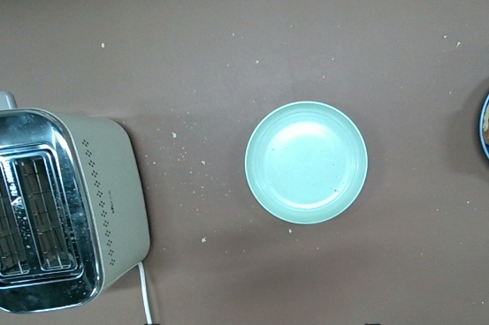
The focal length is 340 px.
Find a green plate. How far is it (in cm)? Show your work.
Pixel: (305, 162)
Endpoints: (245, 162), (367, 162)
Apparent size = 367 - 245 = 122 px
Real size ≈ 19.8 cm
Depth = focal length * real size / apparent size = 340 * 19.8 / 122 = 55.2 cm
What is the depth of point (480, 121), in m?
0.546
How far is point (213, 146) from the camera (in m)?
0.570
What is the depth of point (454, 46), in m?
0.548
